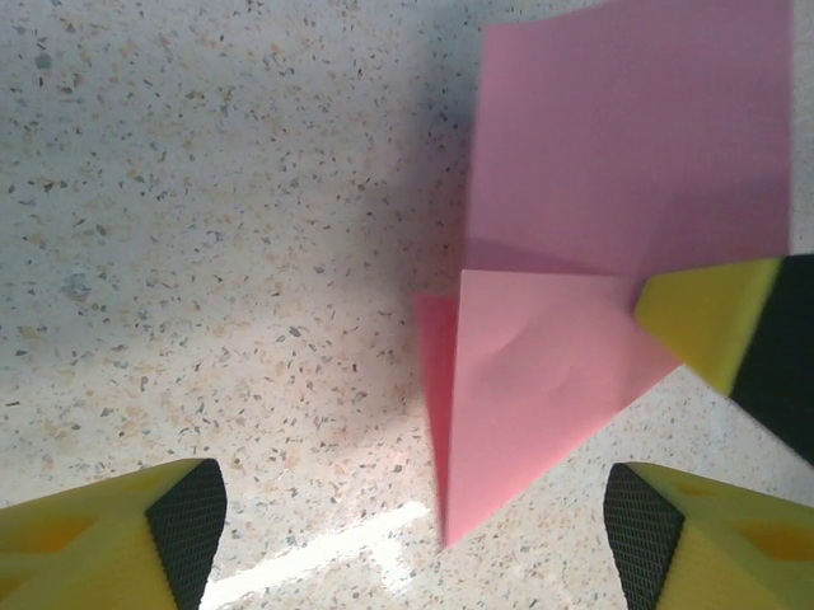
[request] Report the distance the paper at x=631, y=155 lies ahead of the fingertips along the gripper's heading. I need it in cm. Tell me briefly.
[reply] 10.5cm or so.
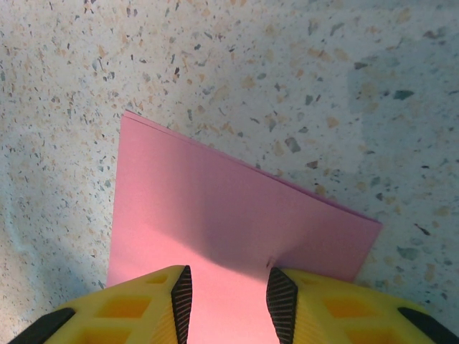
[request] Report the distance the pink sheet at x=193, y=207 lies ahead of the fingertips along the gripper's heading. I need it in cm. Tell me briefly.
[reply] 1.7cm or so.
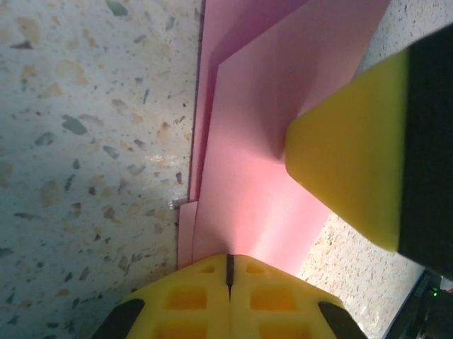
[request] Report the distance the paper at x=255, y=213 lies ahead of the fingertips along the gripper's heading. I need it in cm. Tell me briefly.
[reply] 1.2cm or so.
